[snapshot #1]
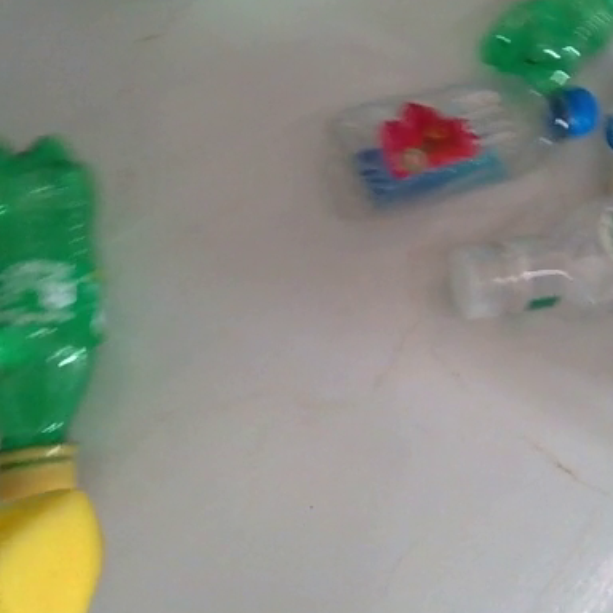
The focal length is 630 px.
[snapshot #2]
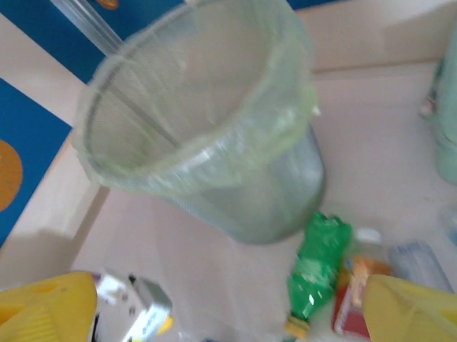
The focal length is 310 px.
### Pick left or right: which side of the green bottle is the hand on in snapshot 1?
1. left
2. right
2

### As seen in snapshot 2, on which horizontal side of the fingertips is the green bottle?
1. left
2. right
2

